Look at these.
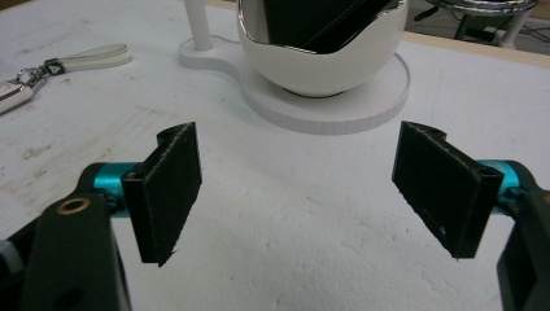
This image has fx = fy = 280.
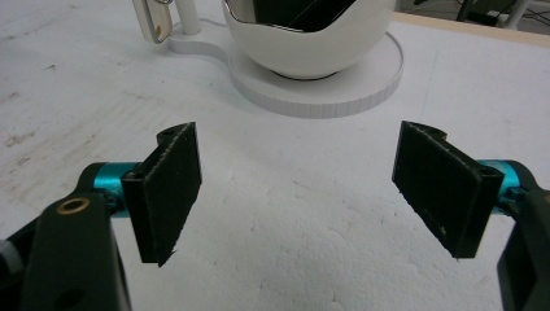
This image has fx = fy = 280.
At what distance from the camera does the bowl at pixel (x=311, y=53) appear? Depth: 7.7 inches.
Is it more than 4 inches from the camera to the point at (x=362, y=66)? Yes
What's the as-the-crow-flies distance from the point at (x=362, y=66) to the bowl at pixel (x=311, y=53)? About 3.2 inches apart.
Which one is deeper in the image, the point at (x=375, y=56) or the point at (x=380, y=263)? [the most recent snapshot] The point at (x=375, y=56) is the more distant one.
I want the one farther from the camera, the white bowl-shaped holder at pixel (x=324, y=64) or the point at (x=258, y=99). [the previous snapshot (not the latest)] The point at (x=258, y=99) is deeper.
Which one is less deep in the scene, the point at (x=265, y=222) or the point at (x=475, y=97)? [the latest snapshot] Going with the point at (x=265, y=222).
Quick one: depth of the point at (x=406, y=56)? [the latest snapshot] Looks like 11.3 inches.
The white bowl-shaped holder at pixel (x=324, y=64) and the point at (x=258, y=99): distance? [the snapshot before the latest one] It comes to 3.0 inches.
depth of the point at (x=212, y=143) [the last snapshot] Around 8.5 inches.
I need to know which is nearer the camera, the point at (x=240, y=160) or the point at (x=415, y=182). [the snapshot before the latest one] The point at (x=415, y=182) is closest.
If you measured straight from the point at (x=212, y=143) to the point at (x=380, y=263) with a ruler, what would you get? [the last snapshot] They're about 5.5 inches apart.
